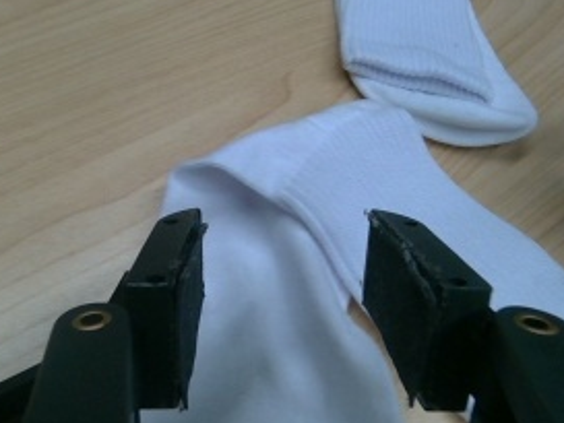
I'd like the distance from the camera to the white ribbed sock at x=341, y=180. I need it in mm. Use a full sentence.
Relative to the camera, the white ribbed sock at x=341, y=180 sits at a depth of 156 millimetres.
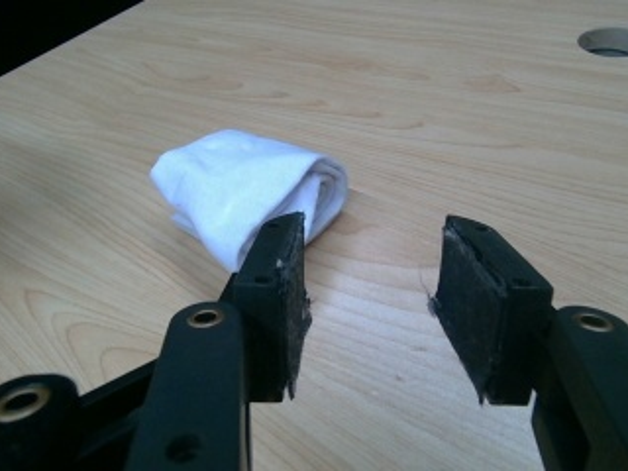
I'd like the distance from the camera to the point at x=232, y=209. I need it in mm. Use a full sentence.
Relative to the camera, the point at x=232, y=209 sits at a depth of 197 millimetres.
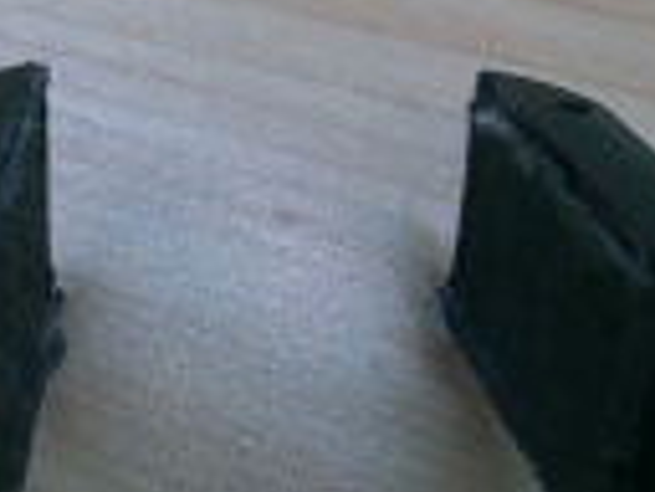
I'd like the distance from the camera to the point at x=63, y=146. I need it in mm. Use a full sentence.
Relative to the camera, the point at x=63, y=146 sits at a depth of 116 millimetres.
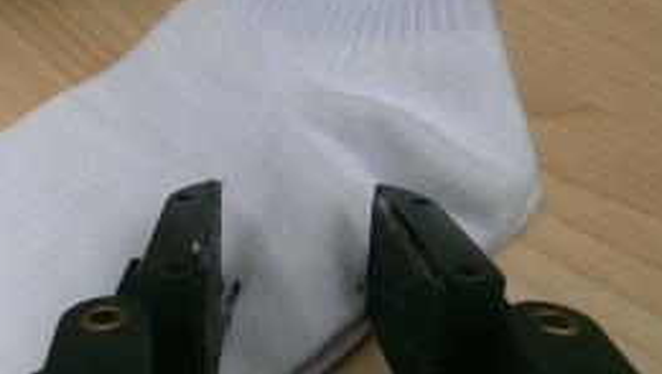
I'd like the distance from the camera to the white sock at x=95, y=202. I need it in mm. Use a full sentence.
Relative to the camera, the white sock at x=95, y=202 sits at a depth of 110 millimetres.
